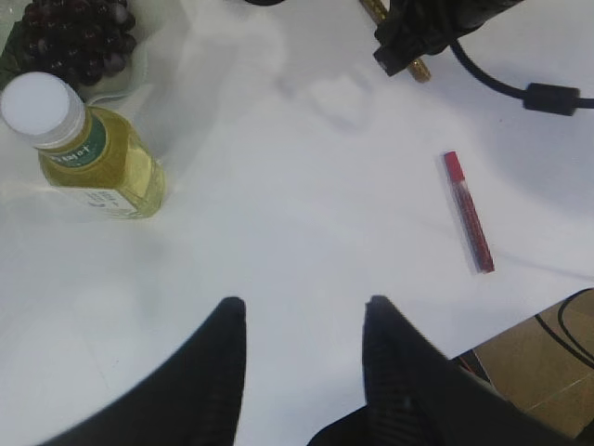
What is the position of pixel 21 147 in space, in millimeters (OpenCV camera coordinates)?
(-272, -60, 456)

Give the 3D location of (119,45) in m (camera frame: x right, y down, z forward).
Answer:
(-0.168, -0.154, 0.435)

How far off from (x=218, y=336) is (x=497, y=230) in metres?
0.450

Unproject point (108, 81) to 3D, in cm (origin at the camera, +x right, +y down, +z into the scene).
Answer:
(-18.7, -12.5, 45.5)

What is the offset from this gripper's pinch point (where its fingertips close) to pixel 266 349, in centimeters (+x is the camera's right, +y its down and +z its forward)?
(-3.1, 10.4, 31.8)

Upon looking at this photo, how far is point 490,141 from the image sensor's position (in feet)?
1.646

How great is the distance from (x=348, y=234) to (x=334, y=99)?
0.484ft

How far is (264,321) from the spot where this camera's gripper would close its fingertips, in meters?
0.334

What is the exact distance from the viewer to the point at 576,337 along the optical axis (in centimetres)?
120.3

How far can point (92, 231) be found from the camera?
44.6 centimetres

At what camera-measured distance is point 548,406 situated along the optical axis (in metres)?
1.156

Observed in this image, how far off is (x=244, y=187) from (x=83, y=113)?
207 millimetres

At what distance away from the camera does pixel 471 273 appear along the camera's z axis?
47.1 centimetres

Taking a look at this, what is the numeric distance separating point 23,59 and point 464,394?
1.579 feet

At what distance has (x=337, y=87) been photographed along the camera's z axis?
498mm

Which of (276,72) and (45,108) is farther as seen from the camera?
(276,72)

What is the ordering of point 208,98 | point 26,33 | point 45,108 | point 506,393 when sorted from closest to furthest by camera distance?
point 45,108 → point 26,33 → point 208,98 → point 506,393

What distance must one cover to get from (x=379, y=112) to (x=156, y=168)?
24.1cm

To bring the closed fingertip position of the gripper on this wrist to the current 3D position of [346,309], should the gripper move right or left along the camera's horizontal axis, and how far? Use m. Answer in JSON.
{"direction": "right", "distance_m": 0.047}

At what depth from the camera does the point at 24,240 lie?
43.9 cm

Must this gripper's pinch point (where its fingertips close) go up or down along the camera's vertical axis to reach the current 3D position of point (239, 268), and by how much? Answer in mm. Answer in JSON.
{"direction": "down", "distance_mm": 28}

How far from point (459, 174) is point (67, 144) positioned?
1.217 feet

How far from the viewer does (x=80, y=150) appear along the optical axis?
0.291 metres

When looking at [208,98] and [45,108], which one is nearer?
[45,108]

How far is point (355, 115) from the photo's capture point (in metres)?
0.494

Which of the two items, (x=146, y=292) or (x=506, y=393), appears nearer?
(x=146, y=292)

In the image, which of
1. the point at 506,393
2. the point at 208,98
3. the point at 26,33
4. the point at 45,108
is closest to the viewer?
the point at 45,108
